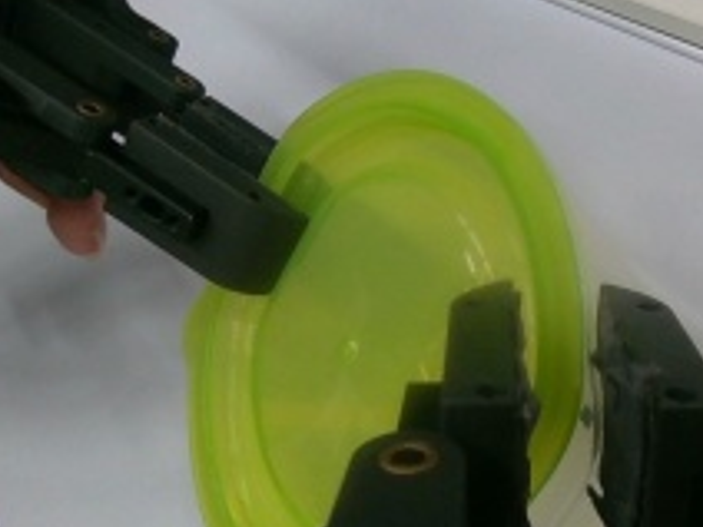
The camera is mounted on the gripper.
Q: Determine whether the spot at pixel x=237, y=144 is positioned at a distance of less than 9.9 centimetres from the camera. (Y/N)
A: N
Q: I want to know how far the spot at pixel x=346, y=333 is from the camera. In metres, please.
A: 0.151
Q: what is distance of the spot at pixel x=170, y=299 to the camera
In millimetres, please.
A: 270
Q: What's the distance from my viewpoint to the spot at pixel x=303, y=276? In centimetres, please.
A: 16.3
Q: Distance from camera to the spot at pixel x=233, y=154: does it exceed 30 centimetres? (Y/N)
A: N
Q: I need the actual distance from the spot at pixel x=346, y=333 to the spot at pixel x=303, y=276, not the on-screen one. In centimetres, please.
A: 1.9
